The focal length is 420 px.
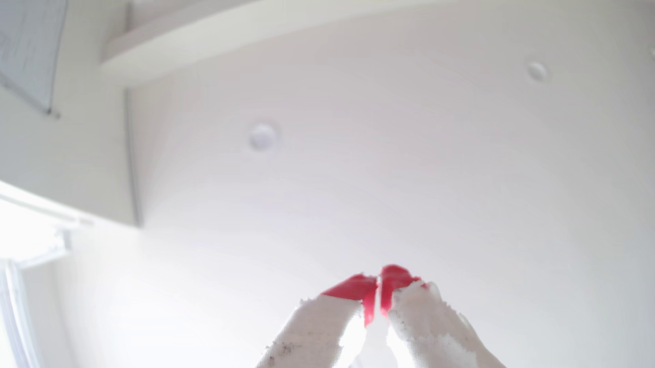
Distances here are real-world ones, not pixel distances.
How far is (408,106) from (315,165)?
131 mm

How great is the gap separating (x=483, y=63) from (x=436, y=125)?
110 mm

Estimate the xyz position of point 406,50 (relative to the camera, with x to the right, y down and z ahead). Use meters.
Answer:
(0.078, -0.179, 0.500)

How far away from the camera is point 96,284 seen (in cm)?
49.3

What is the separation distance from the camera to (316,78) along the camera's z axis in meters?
0.504

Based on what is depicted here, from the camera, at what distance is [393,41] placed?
1.652ft

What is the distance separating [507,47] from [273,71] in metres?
0.309

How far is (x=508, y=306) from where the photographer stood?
44.7 cm

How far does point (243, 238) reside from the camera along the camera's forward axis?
1.581 feet

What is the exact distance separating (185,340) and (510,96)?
0.513m

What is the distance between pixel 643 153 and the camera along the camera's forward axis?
17.78 inches

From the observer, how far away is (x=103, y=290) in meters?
0.490

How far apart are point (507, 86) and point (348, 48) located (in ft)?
0.685

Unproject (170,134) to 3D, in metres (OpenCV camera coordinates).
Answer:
(-0.232, -0.078, 0.518)

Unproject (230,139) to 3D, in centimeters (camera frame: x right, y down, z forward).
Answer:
(-14.1, -6.7, 50.5)

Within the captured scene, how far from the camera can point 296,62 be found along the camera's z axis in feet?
1.673

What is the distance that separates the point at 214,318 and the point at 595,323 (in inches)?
19.25

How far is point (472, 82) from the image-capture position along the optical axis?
1.599 feet
